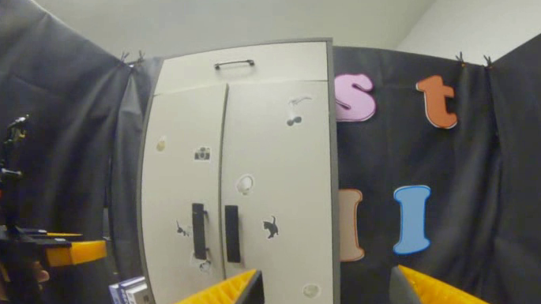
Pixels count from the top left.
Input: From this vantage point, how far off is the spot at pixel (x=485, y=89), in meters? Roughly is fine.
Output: 0.88 meters
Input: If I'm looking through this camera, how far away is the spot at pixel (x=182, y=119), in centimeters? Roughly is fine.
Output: 67 centimeters
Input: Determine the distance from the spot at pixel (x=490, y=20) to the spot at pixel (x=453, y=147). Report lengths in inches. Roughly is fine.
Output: 47 inches
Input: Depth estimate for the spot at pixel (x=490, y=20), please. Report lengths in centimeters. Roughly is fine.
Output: 98 centimeters
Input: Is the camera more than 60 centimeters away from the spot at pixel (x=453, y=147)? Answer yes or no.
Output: yes
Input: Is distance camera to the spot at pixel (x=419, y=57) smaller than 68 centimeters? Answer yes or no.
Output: no
